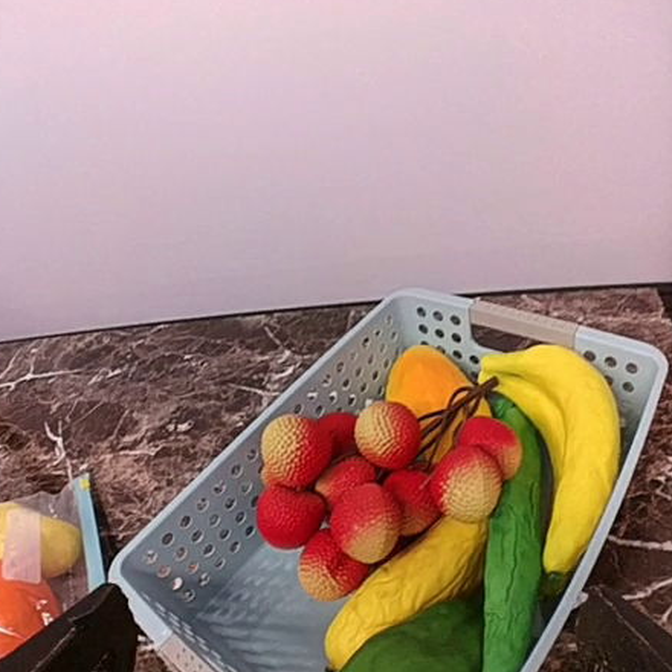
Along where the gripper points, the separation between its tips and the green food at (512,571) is 4.0 in.
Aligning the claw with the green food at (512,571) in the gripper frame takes 3.0 in to the right and 4.1 in down.
